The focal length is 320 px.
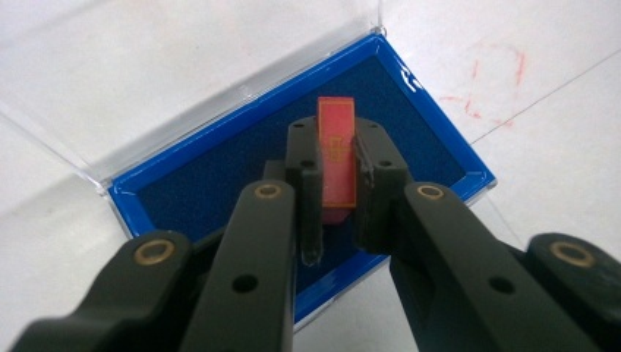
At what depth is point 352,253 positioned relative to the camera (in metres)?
0.120

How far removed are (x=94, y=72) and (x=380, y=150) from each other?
0.141 m

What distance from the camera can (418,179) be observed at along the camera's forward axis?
0.129 m

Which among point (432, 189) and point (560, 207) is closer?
point (432, 189)

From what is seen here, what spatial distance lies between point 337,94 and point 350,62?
16 mm

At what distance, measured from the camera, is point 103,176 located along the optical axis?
138mm

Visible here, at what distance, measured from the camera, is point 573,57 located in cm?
16.4

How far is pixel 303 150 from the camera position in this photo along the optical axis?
95 mm

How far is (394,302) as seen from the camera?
0.431ft

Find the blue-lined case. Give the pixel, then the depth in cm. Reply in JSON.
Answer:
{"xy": [220, 191], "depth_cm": 12.5}

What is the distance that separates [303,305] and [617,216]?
148 mm

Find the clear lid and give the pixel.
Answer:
(147, 81)

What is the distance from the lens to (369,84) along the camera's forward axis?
138mm

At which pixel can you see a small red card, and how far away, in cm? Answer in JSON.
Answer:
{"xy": [337, 157], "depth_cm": 10.2}

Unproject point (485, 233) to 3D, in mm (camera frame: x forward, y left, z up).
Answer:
(66, -36, -12)

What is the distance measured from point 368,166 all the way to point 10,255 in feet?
0.484

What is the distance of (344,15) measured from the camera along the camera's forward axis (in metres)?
0.163

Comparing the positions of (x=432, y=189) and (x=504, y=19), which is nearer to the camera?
(x=432, y=189)

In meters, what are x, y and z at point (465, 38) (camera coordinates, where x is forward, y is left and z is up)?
(0.164, -0.080, 0.071)

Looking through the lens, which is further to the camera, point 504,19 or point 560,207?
point 504,19
